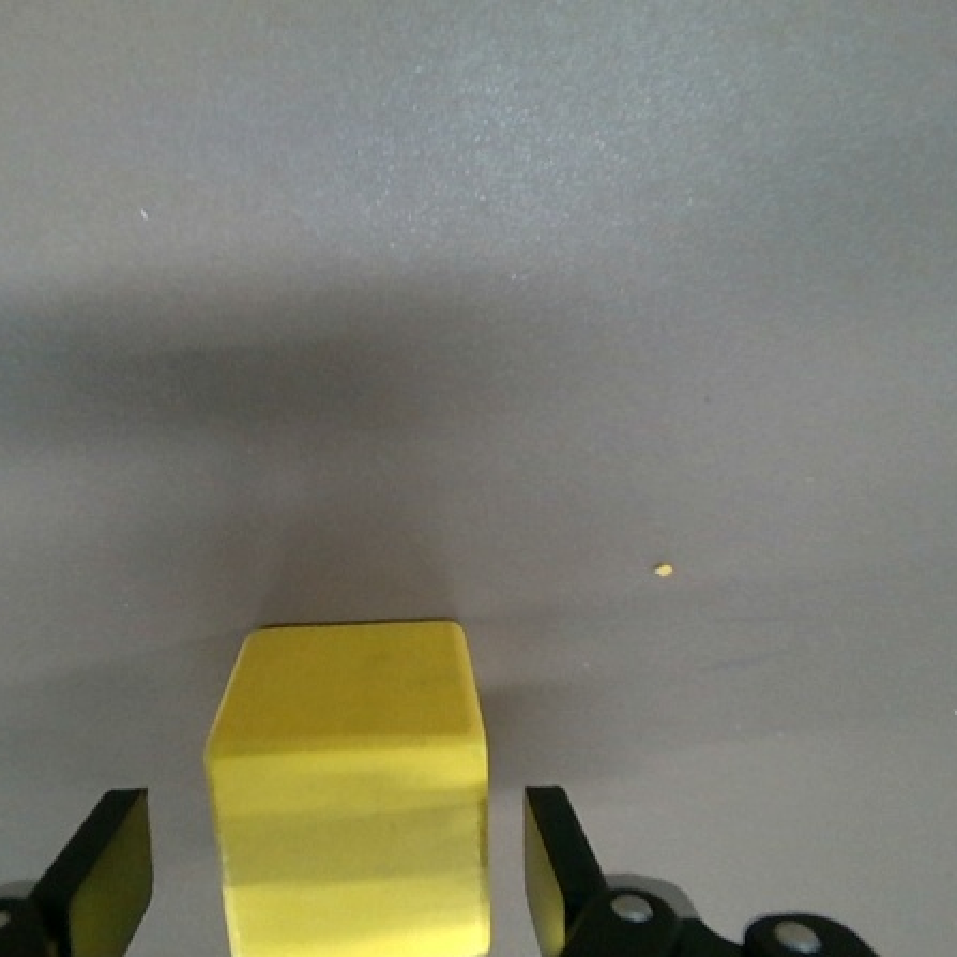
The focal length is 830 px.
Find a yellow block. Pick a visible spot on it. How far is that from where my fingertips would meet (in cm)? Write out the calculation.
Where the fingertips would meet: at (336, 818), depth ~ 16.4 cm
Yellow block: at (345, 754), depth ~ 15.0 cm
Forward = object depth - fingertip depth = 15.0 - 16.4 = -1.4 cm
Right of the fingertips ~ 0.3 cm
Down from the fingertips ~ -1.7 cm
Distance = sqrt(forward**2 + right**2 + down**2) = sqrt((-1.4)**2 + 0.3**2 + (-1.7)**2) = 2.2 cm
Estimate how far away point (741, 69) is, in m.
0.156
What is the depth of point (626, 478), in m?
0.181
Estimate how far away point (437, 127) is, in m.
0.159
